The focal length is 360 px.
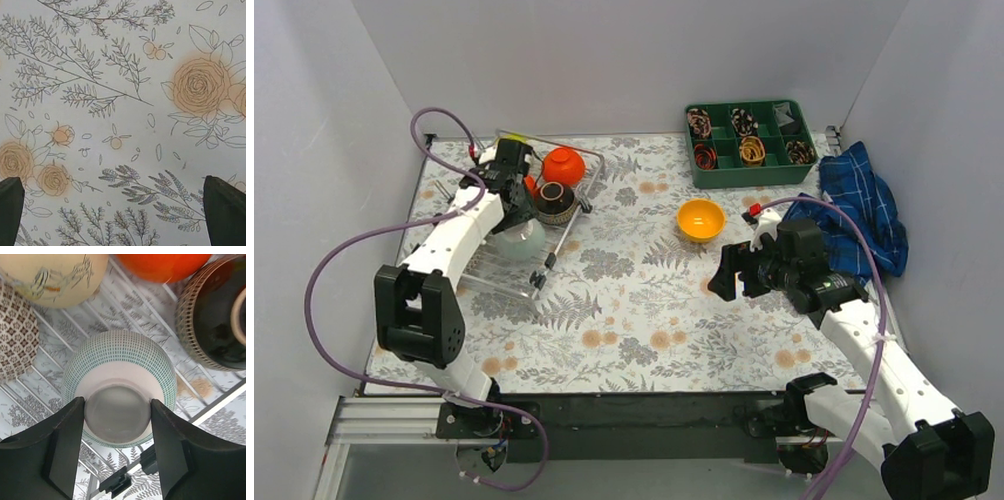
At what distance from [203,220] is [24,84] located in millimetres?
183

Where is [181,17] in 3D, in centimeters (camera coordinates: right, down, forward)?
(4.2, -7.7, 26.8)

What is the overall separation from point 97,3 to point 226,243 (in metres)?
0.223

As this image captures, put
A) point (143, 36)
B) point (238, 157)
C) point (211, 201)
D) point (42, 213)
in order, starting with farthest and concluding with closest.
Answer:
1. point (42, 213)
2. point (143, 36)
3. point (238, 157)
4. point (211, 201)

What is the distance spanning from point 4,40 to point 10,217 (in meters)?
0.223

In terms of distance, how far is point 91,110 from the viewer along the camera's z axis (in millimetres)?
291

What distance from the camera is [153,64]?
275 mm

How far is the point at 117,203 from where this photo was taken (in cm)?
28.4

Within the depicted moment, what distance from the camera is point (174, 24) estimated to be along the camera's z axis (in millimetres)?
270

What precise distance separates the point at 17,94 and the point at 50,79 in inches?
1.36

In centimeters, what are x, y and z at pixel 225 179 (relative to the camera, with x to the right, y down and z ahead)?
(7.3, 4.0, 25.8)

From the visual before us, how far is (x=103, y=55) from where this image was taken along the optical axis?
0.287 metres

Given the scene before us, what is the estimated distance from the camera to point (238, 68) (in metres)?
0.255

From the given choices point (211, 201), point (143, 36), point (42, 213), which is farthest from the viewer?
point (42, 213)

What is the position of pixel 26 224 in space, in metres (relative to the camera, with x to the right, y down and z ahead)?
(-0.085, 0.089, 0.310)

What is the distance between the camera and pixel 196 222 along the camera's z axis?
0.264m

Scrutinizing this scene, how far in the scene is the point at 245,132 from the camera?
0.254m

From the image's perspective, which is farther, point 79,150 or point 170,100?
point 79,150

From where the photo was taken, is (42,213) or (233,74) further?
(42,213)

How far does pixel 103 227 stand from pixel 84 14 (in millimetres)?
172

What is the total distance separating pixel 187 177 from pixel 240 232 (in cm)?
16.3

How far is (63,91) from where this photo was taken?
0.298 m

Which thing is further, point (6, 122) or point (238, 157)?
point (6, 122)
